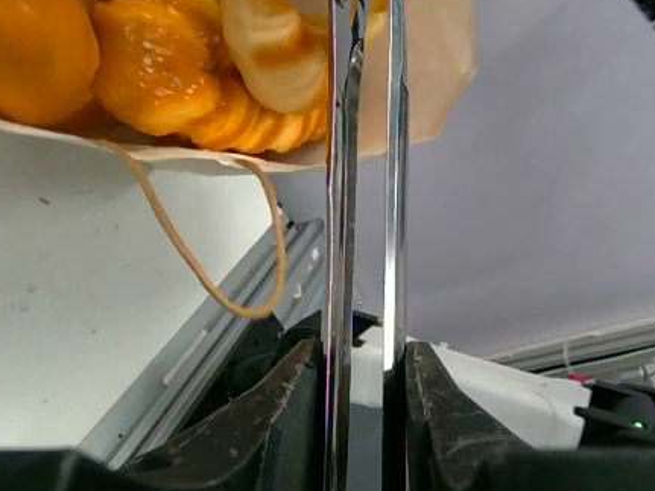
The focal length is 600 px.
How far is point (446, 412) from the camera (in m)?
0.097
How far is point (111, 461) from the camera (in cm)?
45.2
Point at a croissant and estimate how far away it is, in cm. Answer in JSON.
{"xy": [278, 49], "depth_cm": 29.3}
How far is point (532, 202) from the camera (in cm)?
72.2
